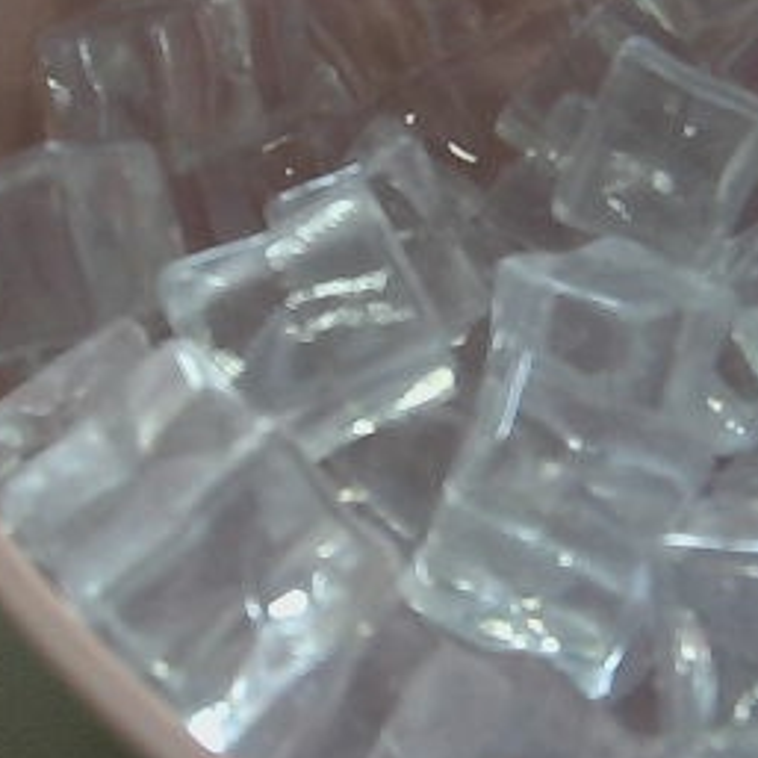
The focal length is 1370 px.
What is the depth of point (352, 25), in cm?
21.0
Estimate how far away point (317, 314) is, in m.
0.154
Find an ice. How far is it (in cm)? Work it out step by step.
Position in the image: (33, 246)
Edge pixels: (4, 161), (70, 344)
Size in pixels = √((70 - 4)² + (344 - 161)²) = 195 px
True size ≈ 2.0 cm
Distance = focal length · true size / size in pixels = 1370 · 2.0 / 195 = 14.1 cm
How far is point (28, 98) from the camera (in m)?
0.179
